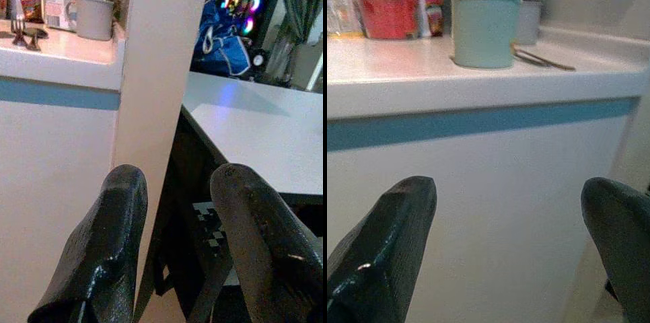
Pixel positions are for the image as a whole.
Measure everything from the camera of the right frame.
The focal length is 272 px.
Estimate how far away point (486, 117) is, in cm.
34.6
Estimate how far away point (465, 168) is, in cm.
37.4
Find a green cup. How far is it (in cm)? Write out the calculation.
Pixel: (484, 34)
Opposite edges: (453, 34), (515, 34)
Span in pixels = 515 - 453 = 62 px
Actual span ≈ 7.9 cm
Distance = focal length × actual span / span in pixels = 272 × 7.9 / 62 = 34.7 cm
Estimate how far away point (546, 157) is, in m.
0.420
